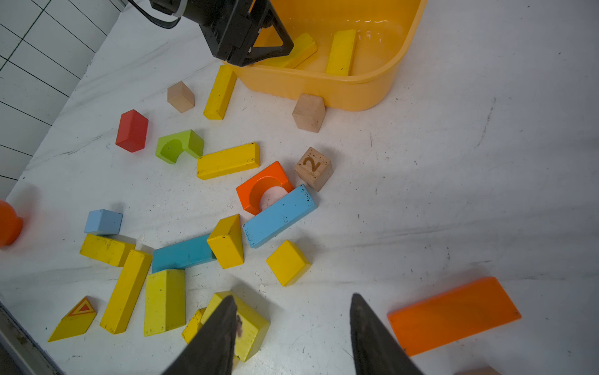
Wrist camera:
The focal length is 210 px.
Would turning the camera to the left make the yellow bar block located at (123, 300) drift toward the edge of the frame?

No

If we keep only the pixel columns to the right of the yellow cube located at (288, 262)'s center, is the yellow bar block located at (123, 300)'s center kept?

No

